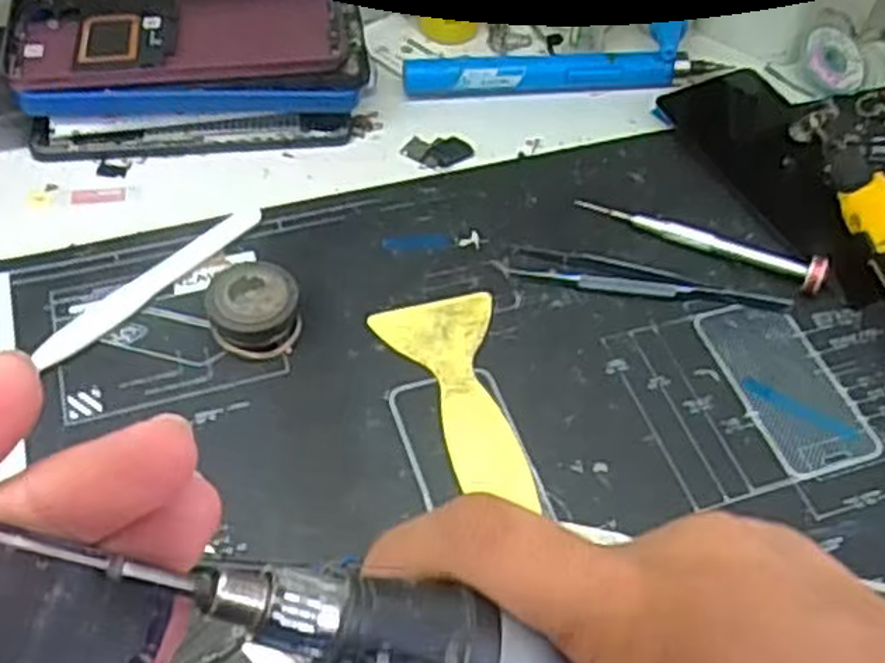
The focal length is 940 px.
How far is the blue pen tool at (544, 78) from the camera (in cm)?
52.9
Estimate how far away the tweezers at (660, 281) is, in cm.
44.2
